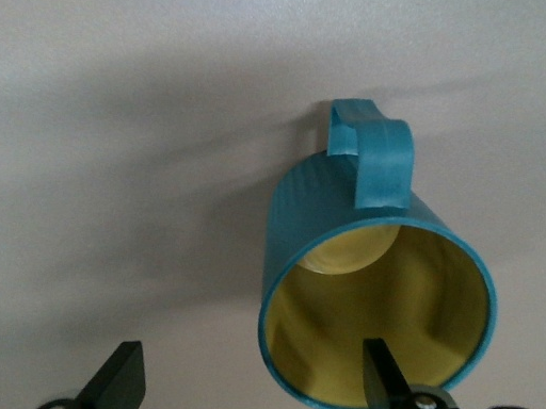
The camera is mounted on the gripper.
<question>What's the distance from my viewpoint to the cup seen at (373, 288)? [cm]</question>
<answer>That's 21.7 cm.</answer>
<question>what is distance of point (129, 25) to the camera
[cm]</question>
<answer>Somewhere near 18.9 cm.</answer>
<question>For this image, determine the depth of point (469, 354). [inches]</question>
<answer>Looks like 5.8 in.</answer>
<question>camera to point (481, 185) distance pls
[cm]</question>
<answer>Roughly 22.0 cm from the viewpoint.</answer>
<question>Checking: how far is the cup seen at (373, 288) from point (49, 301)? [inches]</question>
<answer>Roughly 7.5 in in a straight line.</answer>
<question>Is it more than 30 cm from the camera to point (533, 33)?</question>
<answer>no</answer>
